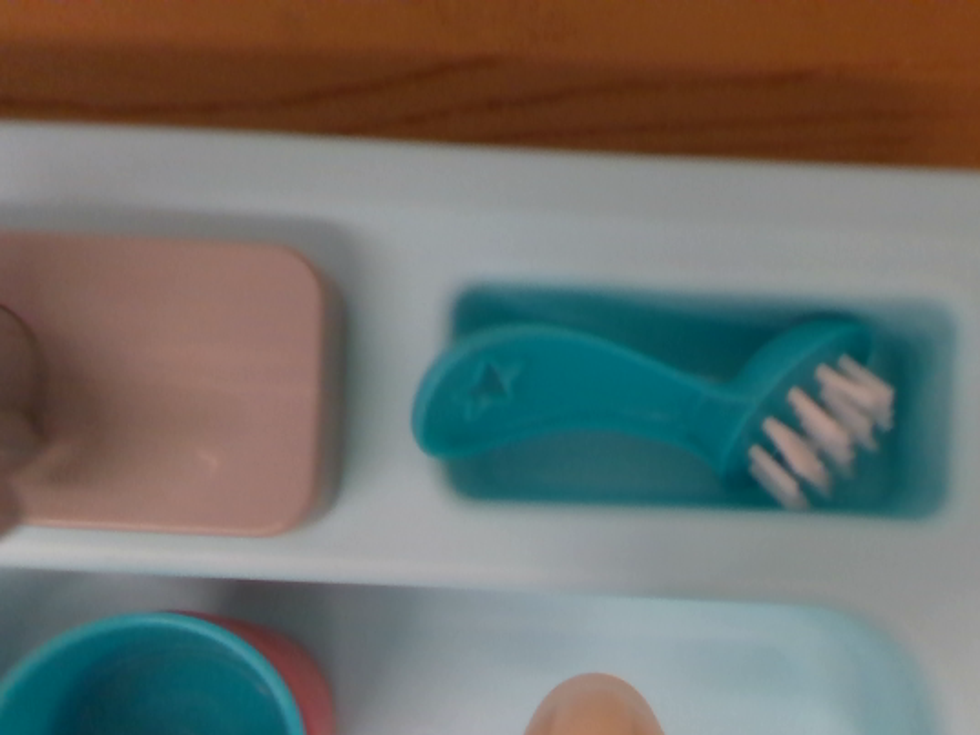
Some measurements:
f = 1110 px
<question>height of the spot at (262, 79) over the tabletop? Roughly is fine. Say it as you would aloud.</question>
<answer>Zero centimetres</answer>
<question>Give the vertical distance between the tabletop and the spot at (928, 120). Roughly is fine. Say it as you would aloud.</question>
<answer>Zero centimetres</answer>
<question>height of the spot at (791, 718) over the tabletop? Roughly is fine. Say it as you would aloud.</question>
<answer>Three centimetres</answer>
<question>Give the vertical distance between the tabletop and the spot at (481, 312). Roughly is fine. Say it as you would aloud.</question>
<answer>Nine centimetres</answer>
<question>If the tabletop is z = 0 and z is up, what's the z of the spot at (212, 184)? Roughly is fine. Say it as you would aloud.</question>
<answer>Ten centimetres</answer>
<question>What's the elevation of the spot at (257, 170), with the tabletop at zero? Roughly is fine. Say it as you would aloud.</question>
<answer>Ten centimetres</answer>
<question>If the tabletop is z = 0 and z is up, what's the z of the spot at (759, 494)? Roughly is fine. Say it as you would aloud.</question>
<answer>Eight centimetres</answer>
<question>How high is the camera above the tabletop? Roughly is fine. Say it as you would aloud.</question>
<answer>Thirty centimetres</answer>
